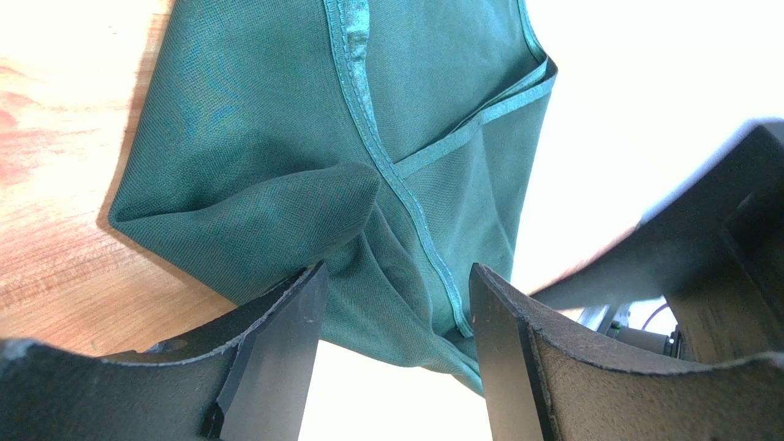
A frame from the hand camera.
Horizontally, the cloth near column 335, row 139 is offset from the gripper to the left.
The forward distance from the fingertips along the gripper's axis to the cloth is 1.9 in.
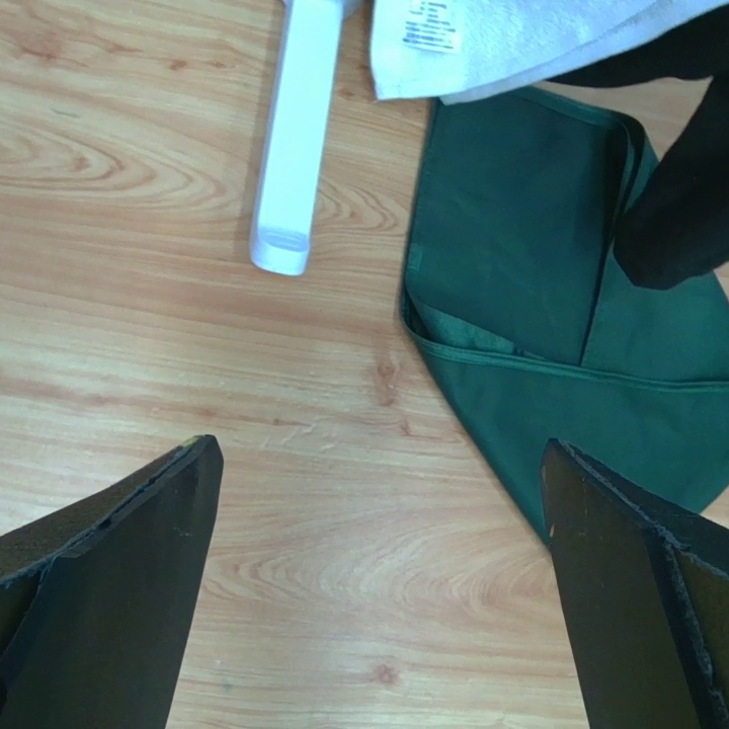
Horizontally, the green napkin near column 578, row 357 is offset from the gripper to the right.
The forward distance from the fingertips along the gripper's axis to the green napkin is 8.0 in.
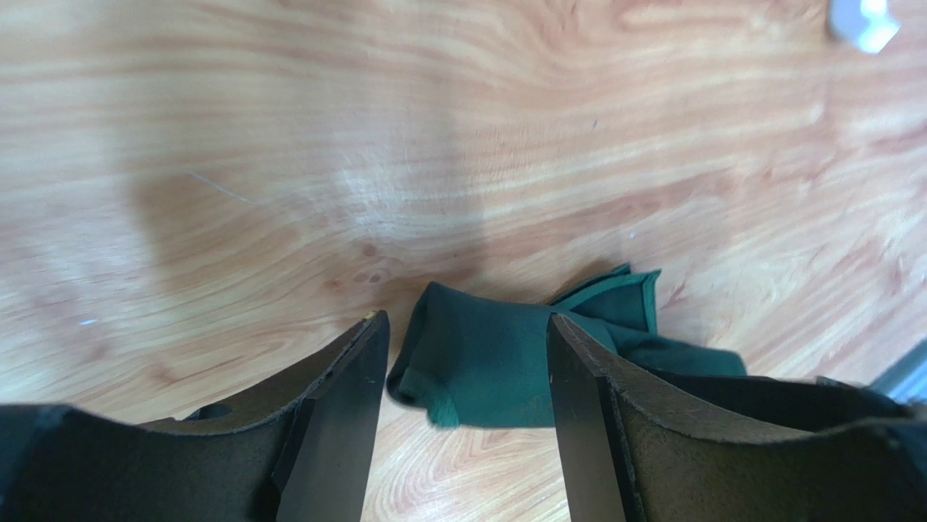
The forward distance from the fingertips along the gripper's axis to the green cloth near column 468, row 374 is 0.2 in.
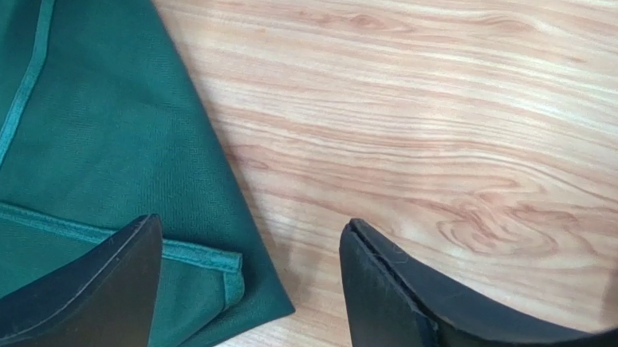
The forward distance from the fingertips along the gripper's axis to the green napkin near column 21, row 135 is 4.0 in.
